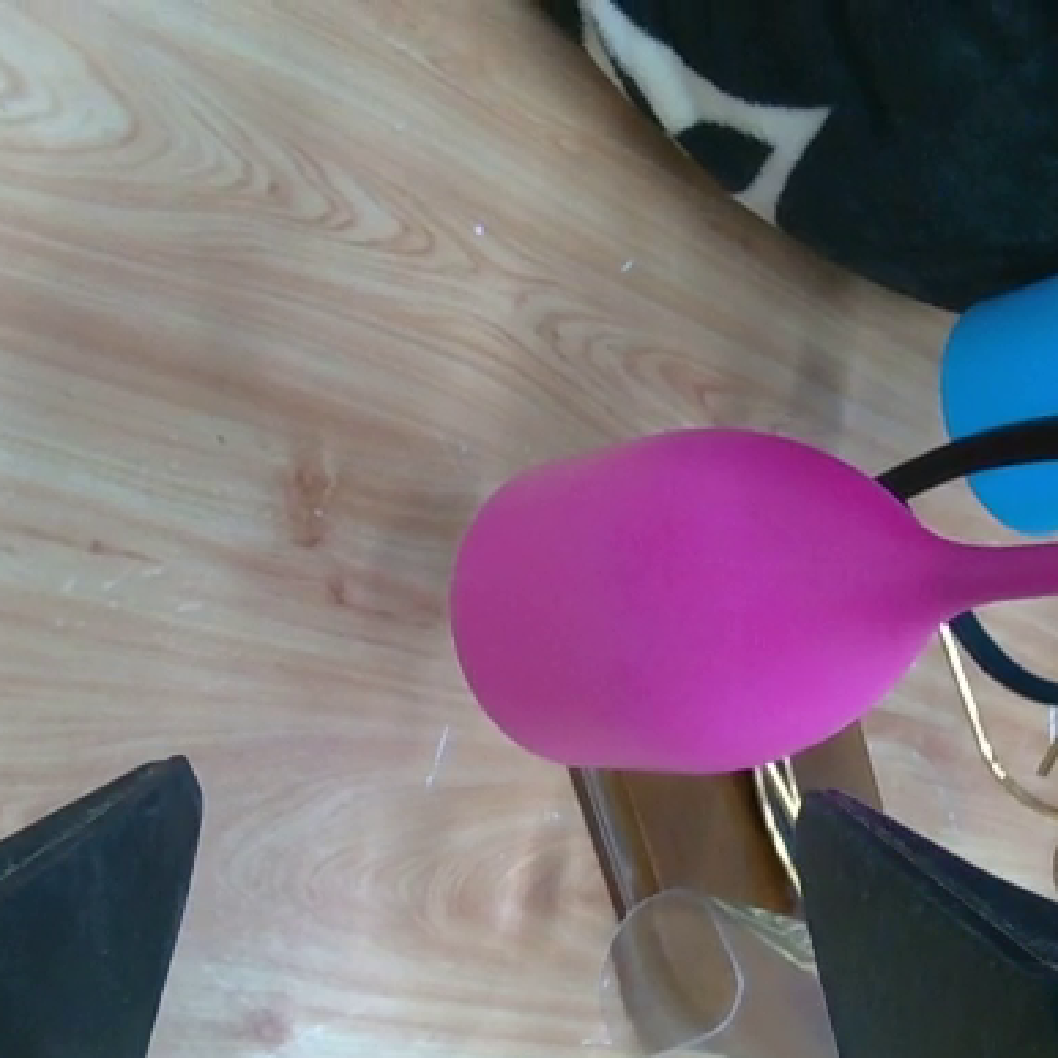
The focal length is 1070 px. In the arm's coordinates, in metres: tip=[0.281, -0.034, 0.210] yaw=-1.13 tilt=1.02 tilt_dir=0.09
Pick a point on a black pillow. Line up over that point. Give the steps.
Black pillow: at (960, 148)
Spot straight below the gripper: (175, 753)
Error right in the image ≈ 0.188 m
Error up in the image ≈ 0.182 m
Image right, in the arm's axes = (cos(yaw), sin(yaw)) = (cos(-1.13), sin(-1.13)) = (0.427, -0.904)
Image up, in the arm's axes = (-sin(yaw), cos(yaw)) = (0.904, 0.427)
Move = error right · image right + error up · image up = 0.188 · (0.427, -0.904) + 0.182 · (0.904, 0.427) = (0.245, -0.092) m
New position = tip + move = (0.281, -0.034) + (0.245, -0.092) = (0.526, -0.126) m
Distance to move = √(0.245² + (-0.092)²) = 0.262 m
Lined up already (within 0.02 m)? 0.262 ≥ 0.02, so no
